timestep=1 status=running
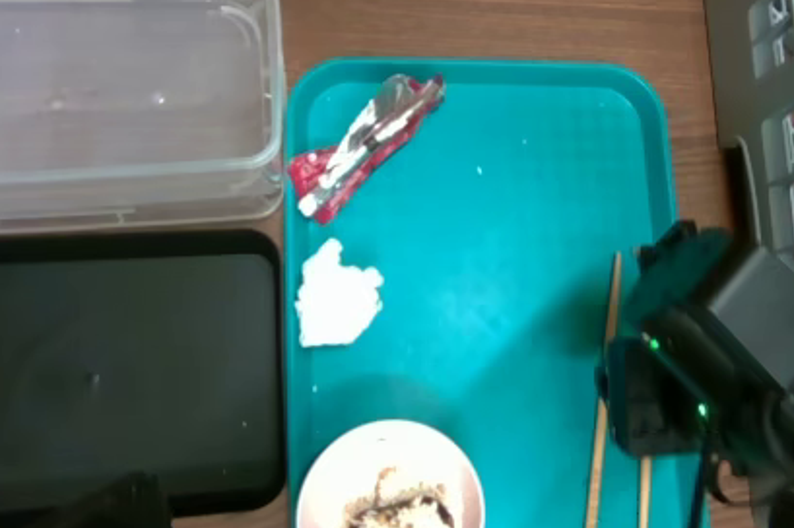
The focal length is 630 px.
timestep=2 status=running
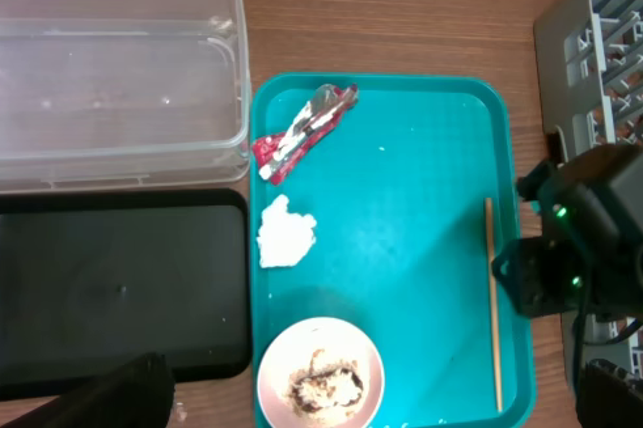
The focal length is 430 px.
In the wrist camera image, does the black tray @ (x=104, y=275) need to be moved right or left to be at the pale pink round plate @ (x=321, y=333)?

right

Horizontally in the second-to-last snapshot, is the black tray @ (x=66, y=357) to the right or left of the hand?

left

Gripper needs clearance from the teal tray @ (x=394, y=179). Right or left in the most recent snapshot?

left

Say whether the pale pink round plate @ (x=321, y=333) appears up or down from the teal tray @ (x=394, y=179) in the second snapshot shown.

down

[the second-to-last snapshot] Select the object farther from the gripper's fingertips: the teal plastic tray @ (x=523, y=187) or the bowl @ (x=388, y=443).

teal plastic tray

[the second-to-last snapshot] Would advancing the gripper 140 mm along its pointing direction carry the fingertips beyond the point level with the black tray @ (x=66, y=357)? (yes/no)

No.

